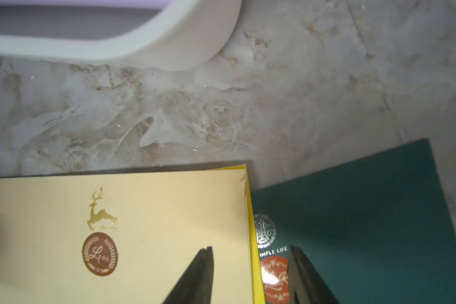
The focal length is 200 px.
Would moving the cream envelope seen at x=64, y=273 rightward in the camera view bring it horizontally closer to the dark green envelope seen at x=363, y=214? yes
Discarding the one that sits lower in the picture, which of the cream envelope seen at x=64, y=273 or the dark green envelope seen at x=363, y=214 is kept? the dark green envelope
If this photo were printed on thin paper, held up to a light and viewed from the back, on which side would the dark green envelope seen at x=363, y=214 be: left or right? left
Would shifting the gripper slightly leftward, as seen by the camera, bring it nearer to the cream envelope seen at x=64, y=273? yes
